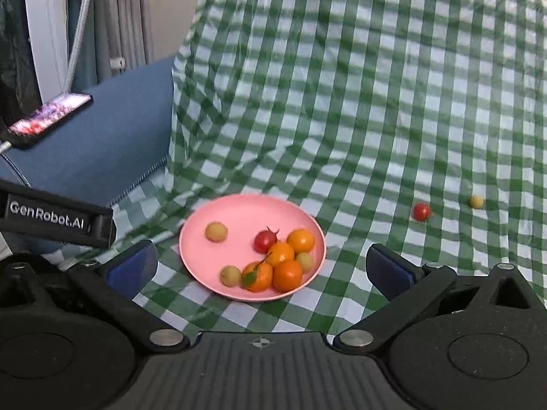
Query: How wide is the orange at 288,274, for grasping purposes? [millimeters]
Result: Approximately 35 mm.
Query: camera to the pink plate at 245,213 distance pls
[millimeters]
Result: Approximately 500 mm.
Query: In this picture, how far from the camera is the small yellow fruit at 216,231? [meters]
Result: Approximately 0.446 m.
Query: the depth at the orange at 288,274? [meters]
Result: Approximately 0.369 m.
